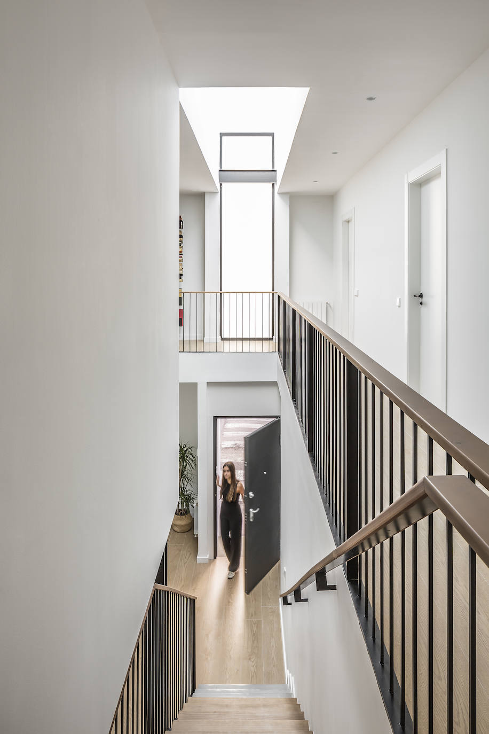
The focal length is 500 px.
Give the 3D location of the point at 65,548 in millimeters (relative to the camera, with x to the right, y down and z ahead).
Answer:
(-592, 601, 1659)

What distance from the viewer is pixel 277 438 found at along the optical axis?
7375 mm

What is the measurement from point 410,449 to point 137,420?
1606 millimetres

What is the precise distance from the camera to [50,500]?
1.54 metres

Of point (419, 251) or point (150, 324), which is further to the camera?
point (419, 251)

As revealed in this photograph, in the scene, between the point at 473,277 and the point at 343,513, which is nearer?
the point at 343,513

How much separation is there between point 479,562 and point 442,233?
2.80m

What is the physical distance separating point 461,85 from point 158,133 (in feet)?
7.51

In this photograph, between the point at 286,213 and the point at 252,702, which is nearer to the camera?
the point at 252,702

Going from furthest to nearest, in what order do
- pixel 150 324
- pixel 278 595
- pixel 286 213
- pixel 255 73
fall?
pixel 286 213, pixel 278 595, pixel 255 73, pixel 150 324

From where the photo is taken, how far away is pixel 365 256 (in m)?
6.54

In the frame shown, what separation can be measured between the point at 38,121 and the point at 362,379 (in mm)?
2124

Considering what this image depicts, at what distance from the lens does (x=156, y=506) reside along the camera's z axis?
3277mm

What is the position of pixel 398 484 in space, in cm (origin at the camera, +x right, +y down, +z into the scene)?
(79, 60, 257)

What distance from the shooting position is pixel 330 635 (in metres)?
2.66

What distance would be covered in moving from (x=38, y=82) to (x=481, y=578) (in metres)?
2.20

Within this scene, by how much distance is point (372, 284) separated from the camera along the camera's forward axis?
20.4 ft

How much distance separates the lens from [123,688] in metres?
2.53

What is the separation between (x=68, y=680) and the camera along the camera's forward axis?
1703 mm

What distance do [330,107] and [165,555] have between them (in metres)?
4.10

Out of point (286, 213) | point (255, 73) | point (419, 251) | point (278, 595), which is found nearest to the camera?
point (255, 73)

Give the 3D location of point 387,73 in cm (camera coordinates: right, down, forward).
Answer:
(107, -220, 378)

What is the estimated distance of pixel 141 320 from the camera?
280 cm
